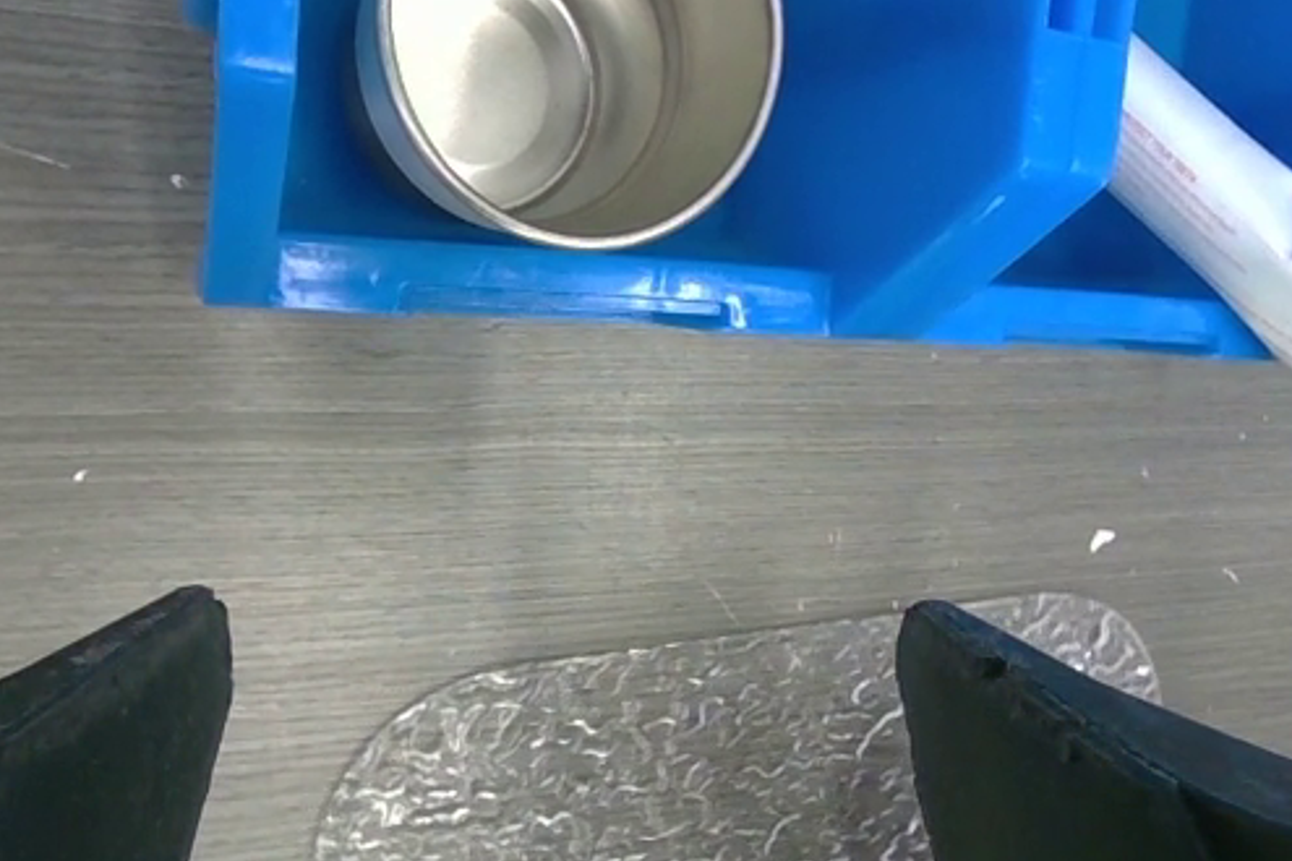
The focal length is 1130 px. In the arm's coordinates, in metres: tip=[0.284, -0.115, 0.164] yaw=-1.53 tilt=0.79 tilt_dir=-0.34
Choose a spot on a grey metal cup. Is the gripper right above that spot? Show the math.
Grey metal cup: pixel (567, 19)
Going straight down, the gripper lands at: (360, 470)
Offset right in the picture ~ 0.048 m
Offset up in the picture ~ 0.109 m
Picture right, in the arm's axes = (cos(yaw), sin(yaw)) = (cos(-1.53), sin(-1.53)) = (0.041, -0.999)
Picture up, in the arm's axes = (-sin(yaw), cos(yaw)) = (0.999, 0.041)
Move = offset right * picture right + offset up * picture up = 0.048 * (0.041, -0.999) + 0.109 * (0.999, 0.041) = (0.111, -0.043) m
Goal = tip + move = (0.284, -0.115) + (0.111, -0.043) = (0.395, -0.158) m
Distance to move = sqrt(0.111**2 + (-0.043)**2) = 0.119 m
Lined up (within 0.02 m)? 0.119 >= 0.02, so no
